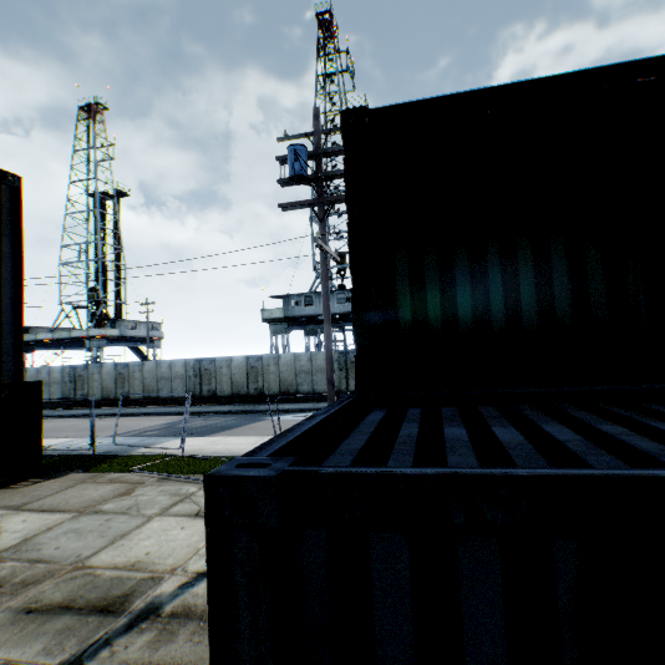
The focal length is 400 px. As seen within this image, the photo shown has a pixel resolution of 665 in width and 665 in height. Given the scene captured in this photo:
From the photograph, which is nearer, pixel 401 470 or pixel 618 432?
pixel 401 470

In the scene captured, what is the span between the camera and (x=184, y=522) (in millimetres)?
8630

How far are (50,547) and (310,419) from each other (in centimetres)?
823

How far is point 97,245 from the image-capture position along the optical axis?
49466 millimetres

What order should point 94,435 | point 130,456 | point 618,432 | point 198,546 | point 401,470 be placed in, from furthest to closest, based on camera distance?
point 94,435 > point 130,456 > point 198,546 > point 618,432 > point 401,470

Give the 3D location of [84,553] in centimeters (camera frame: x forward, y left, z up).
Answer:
(754, 454, -403)

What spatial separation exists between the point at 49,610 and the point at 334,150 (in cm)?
1052

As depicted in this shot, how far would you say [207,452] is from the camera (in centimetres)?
1474

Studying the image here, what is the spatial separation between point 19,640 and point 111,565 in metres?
1.74

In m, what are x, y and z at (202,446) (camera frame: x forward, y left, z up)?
(15.82, 5.05, -4.42)

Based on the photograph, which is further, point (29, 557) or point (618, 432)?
point (29, 557)

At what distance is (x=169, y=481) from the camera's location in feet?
38.0

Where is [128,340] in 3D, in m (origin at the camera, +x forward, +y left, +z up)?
(49.07, 24.57, -0.90)

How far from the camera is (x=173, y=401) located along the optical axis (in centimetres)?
3015

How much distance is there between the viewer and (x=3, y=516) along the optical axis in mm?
9725

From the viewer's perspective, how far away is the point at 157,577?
21.5 feet

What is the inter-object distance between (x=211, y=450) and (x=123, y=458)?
3002 millimetres

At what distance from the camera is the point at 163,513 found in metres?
9.19

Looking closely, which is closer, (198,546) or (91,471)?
(198,546)

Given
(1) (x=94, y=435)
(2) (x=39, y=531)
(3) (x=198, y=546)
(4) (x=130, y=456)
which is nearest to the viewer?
(3) (x=198, y=546)

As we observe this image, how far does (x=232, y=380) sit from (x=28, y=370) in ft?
60.0

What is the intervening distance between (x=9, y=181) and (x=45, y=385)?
112 ft

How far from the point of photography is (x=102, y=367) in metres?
31.8
